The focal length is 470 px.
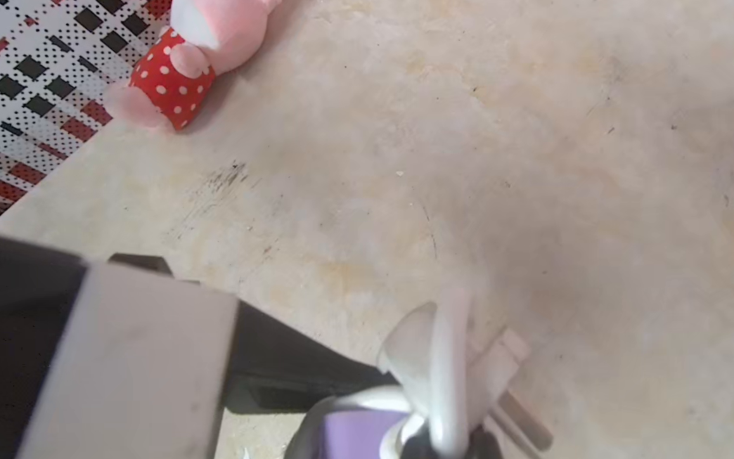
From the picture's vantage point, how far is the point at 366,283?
0.41 metres

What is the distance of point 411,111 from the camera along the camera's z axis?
17.70 inches

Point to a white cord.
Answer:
(442, 378)

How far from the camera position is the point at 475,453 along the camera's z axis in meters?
0.09

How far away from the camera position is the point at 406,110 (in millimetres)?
453

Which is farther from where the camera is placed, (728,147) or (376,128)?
(376,128)

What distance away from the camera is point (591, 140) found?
1.205ft

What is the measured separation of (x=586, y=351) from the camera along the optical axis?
31.8cm

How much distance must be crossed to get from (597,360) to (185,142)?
18.24 inches

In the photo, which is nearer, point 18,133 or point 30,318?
point 30,318

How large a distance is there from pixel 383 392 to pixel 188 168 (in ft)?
1.46

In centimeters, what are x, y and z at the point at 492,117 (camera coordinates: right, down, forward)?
(11.6, -9.5, 41.2)

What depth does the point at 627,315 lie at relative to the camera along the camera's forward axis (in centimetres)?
31.4

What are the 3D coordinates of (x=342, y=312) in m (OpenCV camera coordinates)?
(-0.016, 0.063, 0.406)

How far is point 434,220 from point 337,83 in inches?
7.37

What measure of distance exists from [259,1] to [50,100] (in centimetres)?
29.6

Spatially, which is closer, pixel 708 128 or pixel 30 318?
pixel 30 318

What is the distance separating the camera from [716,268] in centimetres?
29.9
